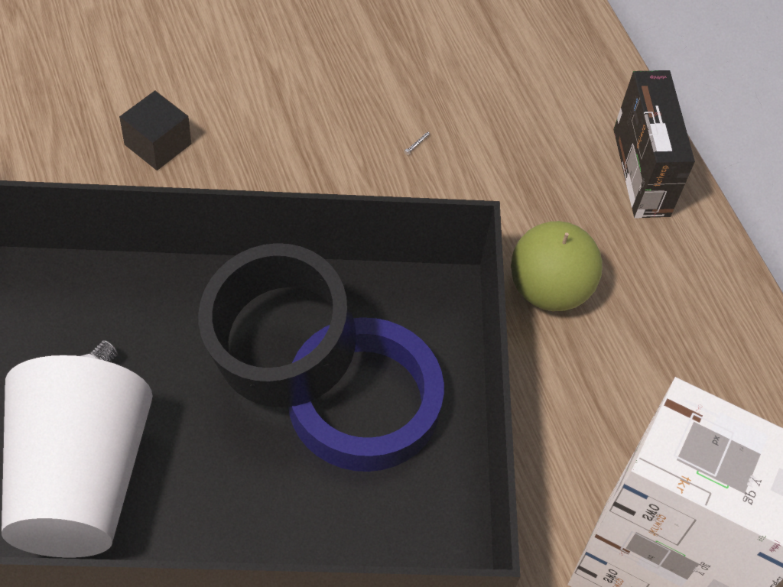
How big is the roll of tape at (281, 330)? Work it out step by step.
True size: about 10.3 cm
Endpoints: (242, 252), (315, 398)
Size in pixels = sqrt((315 - 242)^2 + (398 - 252)^2) = 163 px
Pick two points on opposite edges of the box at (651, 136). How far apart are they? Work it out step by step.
True size: about 10.9 cm
Endpoints: (636, 71), (670, 215)
Size in pixels = sqrt((670 - 636)^2 + (215 - 71)^2) = 148 px
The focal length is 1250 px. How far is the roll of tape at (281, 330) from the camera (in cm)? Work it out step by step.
Distance = focal length * true size / size in pixels = 1250 * 10.3 / 163 = 79.0 cm
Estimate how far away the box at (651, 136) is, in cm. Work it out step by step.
Distance = focal length * true size / size in pixels = 1250 * 10.9 / 148 = 92.1 cm
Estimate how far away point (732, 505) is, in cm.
62.4
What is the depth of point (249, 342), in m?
0.850
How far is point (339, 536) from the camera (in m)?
0.782
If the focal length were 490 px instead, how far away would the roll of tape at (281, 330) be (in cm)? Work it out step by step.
Distance = focal length * true size / size in pixels = 490 * 10.3 / 163 = 31.0 cm
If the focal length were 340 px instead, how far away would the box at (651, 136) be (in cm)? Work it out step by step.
Distance = focal length * true size / size in pixels = 340 * 10.9 / 148 = 25.0 cm
